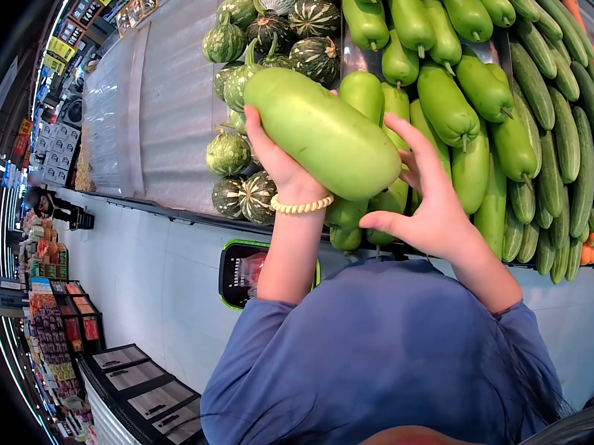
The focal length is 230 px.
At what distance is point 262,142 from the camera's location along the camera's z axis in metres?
0.220

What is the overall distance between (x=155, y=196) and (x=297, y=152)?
76.4cm

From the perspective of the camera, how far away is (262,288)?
0.341 m

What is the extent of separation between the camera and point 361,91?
296 mm

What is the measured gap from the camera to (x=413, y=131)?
153 mm

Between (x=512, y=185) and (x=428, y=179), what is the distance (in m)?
0.307

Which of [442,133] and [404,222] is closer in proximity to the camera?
[404,222]

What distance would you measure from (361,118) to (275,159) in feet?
0.313

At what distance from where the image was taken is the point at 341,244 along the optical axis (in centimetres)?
40.2

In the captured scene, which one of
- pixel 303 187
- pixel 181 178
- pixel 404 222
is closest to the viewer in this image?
pixel 404 222

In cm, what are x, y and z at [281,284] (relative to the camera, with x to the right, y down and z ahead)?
(-2.2, 8.5, 30.6)

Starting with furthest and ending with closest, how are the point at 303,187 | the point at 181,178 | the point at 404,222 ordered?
the point at 181,178 > the point at 303,187 > the point at 404,222

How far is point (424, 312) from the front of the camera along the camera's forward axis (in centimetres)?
19.8

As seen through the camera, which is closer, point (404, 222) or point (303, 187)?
point (404, 222)

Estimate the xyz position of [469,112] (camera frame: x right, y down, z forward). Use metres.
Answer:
(0.229, -0.148, 0.214)

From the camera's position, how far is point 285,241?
276 millimetres

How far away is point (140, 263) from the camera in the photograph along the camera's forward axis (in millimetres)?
2113

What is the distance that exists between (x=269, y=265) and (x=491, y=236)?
0.377m

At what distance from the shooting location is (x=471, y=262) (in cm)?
17.0

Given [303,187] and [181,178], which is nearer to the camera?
[303,187]

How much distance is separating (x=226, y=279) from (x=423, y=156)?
121.8 cm

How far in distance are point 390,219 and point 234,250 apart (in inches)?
44.89

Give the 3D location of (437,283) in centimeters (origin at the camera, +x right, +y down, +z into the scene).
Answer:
(17.0, 7.7, 23.5)
